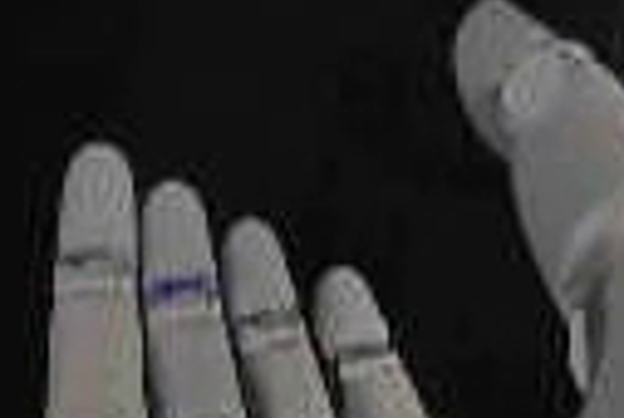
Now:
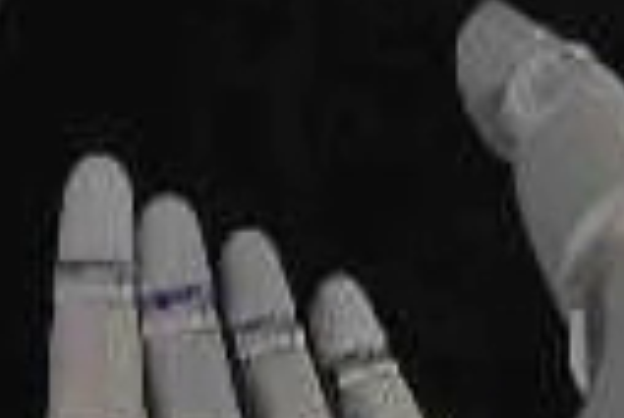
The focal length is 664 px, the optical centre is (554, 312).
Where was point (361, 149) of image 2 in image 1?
[295, 175]
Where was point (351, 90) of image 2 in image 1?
[285, 114]
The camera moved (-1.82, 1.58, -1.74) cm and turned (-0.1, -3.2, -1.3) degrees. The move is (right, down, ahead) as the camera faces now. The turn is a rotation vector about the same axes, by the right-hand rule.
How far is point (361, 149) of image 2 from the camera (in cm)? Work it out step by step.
Match in image 1: (295, 175)
Lens distortion: too large to triangulate
Depth ~ 58.2 cm
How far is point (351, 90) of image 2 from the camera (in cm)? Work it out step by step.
Match in image 1: (285, 114)
Lens distortion: too large to triangulate
Depth ~ 58.9 cm
